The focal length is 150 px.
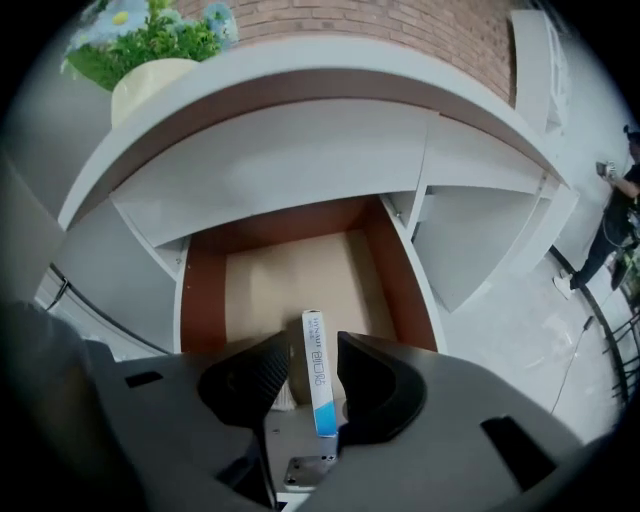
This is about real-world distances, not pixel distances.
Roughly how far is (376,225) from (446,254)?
0.652m

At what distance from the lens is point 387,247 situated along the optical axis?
8.06 inches

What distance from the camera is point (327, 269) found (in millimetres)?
265

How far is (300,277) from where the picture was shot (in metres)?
0.257

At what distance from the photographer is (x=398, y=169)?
4.56 inches

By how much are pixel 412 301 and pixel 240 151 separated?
22.4 cm

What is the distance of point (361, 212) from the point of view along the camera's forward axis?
0.252m

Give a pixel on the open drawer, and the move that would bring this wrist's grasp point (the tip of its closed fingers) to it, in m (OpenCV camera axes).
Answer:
(286, 270), offset (-0.050, -0.030, 0.156)

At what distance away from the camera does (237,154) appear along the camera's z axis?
8.5 centimetres

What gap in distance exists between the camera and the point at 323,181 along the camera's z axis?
0.114 meters

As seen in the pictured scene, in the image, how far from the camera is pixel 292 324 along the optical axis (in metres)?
0.223

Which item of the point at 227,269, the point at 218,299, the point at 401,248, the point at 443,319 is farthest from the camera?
the point at 443,319

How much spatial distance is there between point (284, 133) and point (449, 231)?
2.574 feet

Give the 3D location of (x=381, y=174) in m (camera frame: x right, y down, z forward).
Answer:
(0.055, -0.073, 0.118)

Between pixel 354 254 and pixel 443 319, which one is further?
pixel 443 319

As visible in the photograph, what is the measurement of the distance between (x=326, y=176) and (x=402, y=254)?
130 mm

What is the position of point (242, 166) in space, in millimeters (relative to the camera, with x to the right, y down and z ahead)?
(-55, -65, 92)

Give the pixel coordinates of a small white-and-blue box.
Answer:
(316, 384)
